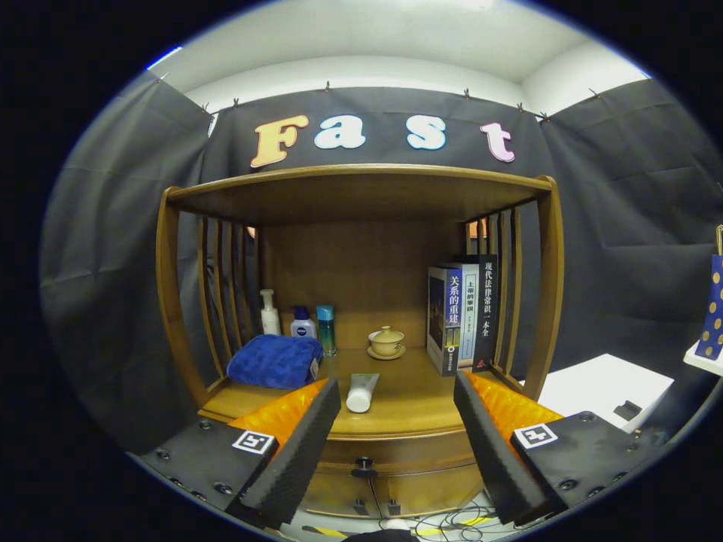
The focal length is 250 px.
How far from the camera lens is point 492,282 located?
1.462 ft

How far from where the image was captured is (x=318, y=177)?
0.29m

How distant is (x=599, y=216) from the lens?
0.84 m

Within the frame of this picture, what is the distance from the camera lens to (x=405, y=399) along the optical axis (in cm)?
38.9

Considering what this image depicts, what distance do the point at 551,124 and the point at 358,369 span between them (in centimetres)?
209.4

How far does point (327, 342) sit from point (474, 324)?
0.37 m

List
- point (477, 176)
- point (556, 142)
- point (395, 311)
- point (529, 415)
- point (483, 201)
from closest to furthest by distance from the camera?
point (529, 415) < point (477, 176) < point (483, 201) < point (395, 311) < point (556, 142)

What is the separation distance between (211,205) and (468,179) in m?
0.41

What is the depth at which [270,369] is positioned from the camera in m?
0.43

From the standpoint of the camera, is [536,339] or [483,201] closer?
[536,339]

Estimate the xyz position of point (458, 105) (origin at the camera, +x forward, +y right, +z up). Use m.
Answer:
(1.080, 0.529, 1.168)

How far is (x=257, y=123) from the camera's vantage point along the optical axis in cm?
108.4

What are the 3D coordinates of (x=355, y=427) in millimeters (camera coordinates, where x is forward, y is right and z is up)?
(310, -20, -278)

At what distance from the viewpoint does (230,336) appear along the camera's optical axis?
48.0 centimetres

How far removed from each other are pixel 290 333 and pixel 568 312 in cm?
140.2

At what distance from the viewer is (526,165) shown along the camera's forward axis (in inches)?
42.43

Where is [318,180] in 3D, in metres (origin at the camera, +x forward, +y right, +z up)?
(0.302, -0.060, 0.136)

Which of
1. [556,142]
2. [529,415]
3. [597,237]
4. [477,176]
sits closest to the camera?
[529,415]

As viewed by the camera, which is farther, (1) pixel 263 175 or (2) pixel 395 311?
(2) pixel 395 311

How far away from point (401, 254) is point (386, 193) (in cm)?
30.6

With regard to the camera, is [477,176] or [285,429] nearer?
[285,429]

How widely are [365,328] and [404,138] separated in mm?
1063

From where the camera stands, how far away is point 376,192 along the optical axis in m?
0.37
